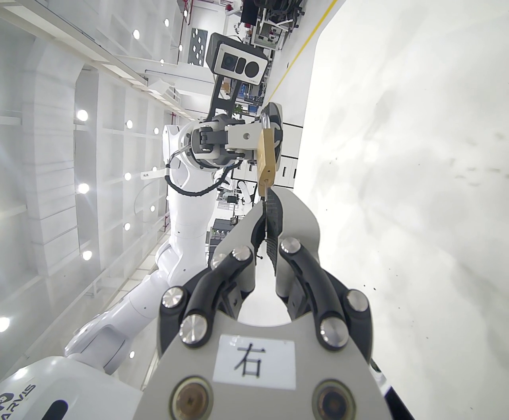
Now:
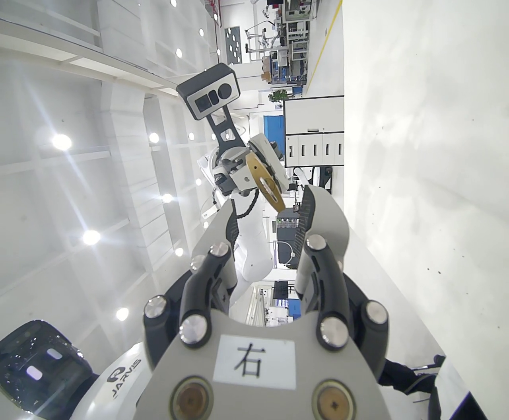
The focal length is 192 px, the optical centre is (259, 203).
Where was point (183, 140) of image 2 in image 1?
[119, 126]
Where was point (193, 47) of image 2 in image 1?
[153, 34]
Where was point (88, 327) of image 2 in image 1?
out of view
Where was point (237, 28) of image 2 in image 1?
[205, 31]
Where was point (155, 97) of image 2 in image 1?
[96, 71]
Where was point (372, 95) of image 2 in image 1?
[328, 129]
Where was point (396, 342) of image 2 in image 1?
hidden
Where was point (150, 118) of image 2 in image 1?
[83, 92]
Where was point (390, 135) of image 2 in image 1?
[341, 166]
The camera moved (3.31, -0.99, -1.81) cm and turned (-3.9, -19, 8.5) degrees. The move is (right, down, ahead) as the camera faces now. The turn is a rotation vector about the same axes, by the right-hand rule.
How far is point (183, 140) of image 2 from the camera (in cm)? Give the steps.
Match in image 1: (119, 126)
Lens distortion: too large to triangulate
Depth by eye ≈ 465.6 cm
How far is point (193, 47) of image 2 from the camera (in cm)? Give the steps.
Match in image 1: (153, 34)
Lens distortion: too large to triangulate
Depth by eye ≈ 467.9 cm
